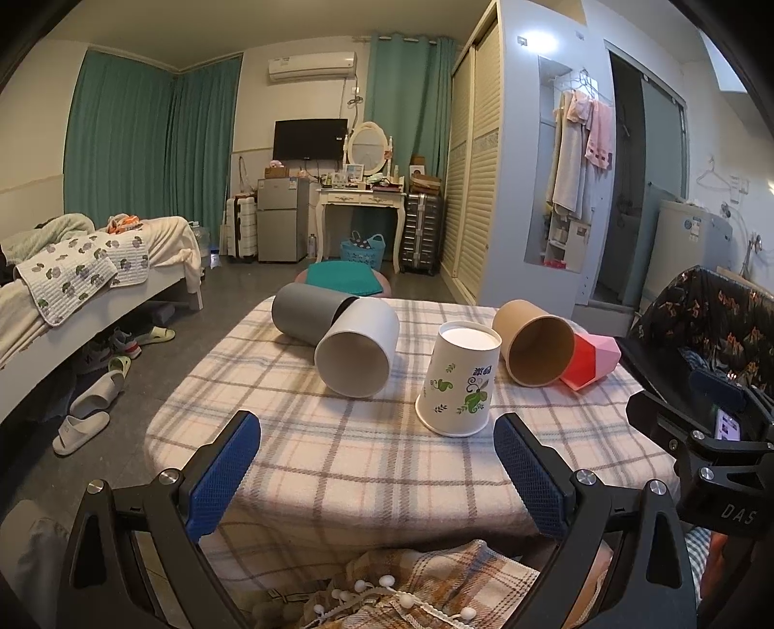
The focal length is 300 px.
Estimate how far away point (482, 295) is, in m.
1.456
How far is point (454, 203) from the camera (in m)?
2.231
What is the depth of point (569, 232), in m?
1.276
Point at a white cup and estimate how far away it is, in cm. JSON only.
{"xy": [455, 398], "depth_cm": 22.6}
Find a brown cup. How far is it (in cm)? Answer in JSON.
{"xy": [538, 341], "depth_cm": 34.4}
